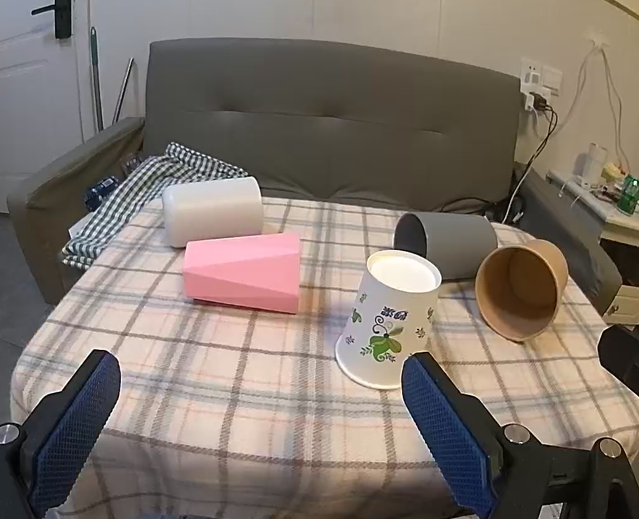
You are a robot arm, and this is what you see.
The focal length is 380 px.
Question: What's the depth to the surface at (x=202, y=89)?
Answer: ~98.9 cm.

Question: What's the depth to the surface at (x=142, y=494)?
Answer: ~22.2 cm.

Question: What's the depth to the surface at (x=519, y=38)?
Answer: ~94.3 cm.

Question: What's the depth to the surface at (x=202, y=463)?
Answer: ~19.8 cm.

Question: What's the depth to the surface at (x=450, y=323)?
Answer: ~33.4 cm.

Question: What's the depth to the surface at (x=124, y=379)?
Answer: ~23.0 cm.

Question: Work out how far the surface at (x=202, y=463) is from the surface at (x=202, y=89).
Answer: ~104.0 cm.

